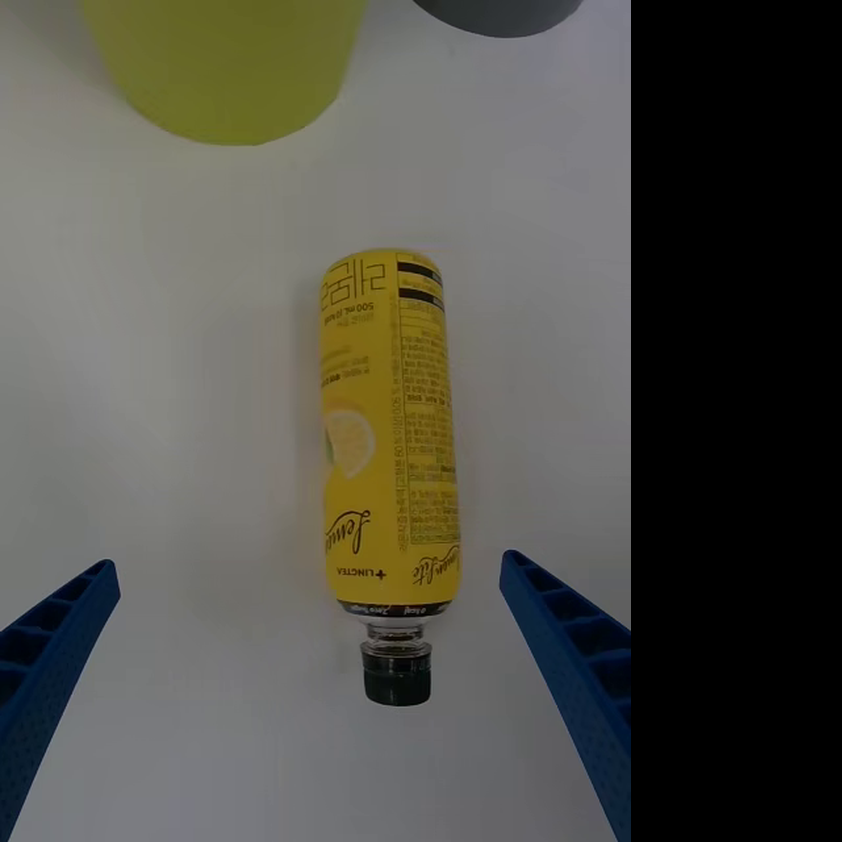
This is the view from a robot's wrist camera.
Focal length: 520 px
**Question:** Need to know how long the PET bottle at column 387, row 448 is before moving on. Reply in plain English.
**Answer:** Based on the photo, the length of the PET bottle at column 387, row 448 is estimated at 20.4 centimetres.

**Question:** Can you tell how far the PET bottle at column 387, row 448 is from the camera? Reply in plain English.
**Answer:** The photo places the PET bottle at column 387, row 448 at a depth of 22.5 centimetres.

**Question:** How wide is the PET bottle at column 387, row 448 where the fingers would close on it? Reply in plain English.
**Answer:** The estimated width of the PET bottle at column 387, row 448 is 5.9 centimetres.

